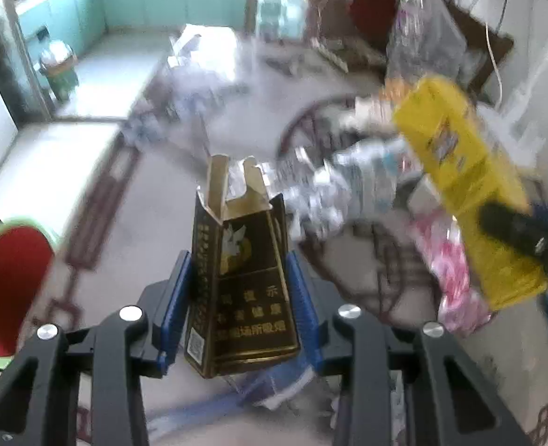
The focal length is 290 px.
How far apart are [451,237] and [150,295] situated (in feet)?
1.074

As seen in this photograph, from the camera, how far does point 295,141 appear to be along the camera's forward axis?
0.394 m

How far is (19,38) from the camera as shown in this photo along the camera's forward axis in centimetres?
79.6

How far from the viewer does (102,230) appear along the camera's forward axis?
27.9 cm

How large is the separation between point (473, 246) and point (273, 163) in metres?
0.275

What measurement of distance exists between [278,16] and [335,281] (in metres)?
1.084

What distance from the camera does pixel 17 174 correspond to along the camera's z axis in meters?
1.083

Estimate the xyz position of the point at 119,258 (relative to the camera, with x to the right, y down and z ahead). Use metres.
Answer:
(-0.158, 0.041, 0.267)

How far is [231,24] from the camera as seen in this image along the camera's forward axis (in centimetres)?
208.7

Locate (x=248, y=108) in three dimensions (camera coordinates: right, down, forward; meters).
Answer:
(-0.037, -0.174, 0.418)

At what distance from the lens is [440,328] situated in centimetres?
7.2

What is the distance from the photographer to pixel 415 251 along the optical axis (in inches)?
12.86

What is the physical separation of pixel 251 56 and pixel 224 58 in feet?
0.182

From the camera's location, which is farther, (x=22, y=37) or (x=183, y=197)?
(x=22, y=37)

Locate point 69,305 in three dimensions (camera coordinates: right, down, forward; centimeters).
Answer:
(-20.1, 9.2, 23.0)

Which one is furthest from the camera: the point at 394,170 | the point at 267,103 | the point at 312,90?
the point at 312,90

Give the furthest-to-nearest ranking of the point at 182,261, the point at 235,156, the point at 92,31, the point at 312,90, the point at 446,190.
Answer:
the point at 92,31, the point at 312,90, the point at 235,156, the point at 446,190, the point at 182,261

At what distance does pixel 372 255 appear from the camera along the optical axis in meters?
0.315

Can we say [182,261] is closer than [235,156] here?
Yes

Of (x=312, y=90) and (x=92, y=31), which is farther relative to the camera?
(x=92, y=31)

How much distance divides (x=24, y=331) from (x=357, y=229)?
392 mm

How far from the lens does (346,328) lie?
3.04 inches

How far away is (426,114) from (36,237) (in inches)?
19.73
